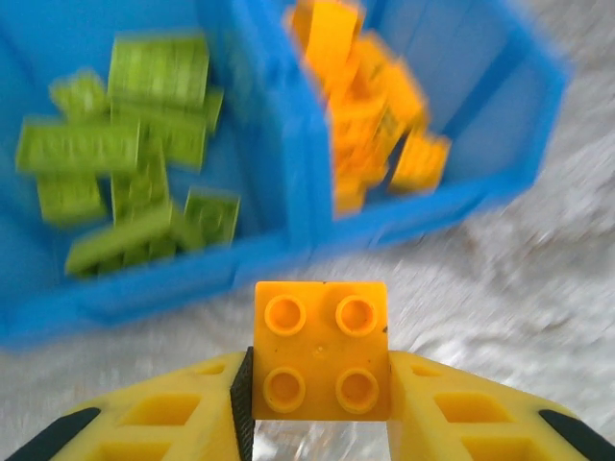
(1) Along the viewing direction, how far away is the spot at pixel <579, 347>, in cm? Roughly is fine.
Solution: It's roughly 26 cm from the lens.
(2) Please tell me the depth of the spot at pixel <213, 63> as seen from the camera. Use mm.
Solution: Depth: 276 mm.
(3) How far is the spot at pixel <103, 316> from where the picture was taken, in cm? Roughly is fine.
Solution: That's 18 cm.
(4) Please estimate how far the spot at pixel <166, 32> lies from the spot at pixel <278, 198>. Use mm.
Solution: It's about 200 mm.
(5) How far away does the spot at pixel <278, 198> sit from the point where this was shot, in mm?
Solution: Around 190 mm.
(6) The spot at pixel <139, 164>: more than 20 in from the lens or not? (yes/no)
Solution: no
